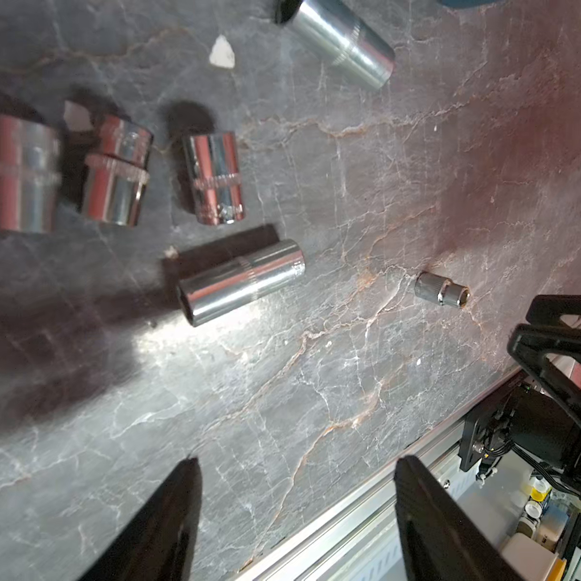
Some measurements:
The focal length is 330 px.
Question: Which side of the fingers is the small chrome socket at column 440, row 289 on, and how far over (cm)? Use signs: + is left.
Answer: -8.9

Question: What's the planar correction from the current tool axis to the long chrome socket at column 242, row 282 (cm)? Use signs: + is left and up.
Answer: 2.0, 3.8

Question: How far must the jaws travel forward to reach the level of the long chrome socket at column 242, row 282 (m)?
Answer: 0.042

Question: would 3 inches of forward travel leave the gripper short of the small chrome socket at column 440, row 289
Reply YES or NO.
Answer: YES.

